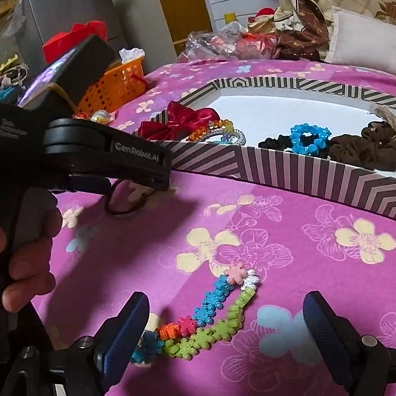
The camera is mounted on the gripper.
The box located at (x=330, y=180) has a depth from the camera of 0.14 m.
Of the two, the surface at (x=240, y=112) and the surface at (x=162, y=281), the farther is the surface at (x=240, y=112).
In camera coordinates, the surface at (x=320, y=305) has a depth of 0.08 m.
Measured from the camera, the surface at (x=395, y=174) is 0.15 m away.
